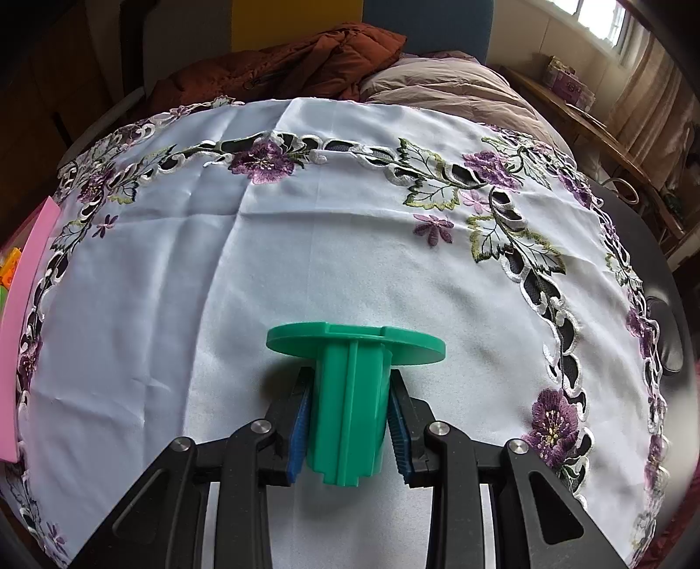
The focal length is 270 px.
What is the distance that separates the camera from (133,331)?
4.88 inches

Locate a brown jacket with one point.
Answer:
[285,66]

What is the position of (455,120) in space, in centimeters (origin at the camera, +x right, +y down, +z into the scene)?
(13.2, -22.8, 25.3)

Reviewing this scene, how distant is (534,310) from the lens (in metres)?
0.150

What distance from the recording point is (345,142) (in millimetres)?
210

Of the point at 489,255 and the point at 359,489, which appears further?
the point at 489,255

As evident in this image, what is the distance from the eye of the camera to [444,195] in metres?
0.188

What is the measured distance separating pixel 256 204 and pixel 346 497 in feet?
0.605

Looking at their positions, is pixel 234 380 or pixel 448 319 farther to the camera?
pixel 448 319

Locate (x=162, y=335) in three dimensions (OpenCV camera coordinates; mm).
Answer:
(-105, 17, 126)

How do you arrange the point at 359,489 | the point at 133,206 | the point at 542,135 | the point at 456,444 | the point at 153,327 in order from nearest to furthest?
the point at 456,444 → the point at 359,489 → the point at 153,327 → the point at 133,206 → the point at 542,135

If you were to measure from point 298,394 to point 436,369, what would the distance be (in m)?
0.073

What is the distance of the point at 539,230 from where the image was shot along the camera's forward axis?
18.2 centimetres

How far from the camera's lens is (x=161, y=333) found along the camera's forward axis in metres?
0.126

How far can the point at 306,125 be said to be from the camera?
219 millimetres

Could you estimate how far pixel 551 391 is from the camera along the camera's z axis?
0.406ft

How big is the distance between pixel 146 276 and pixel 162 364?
6.4 centimetres

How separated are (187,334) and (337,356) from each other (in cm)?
9.0

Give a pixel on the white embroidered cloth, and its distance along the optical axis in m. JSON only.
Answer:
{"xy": [219, 263], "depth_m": 0.149}

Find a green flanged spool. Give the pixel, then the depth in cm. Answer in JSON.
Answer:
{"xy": [350, 394], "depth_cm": 9.0}
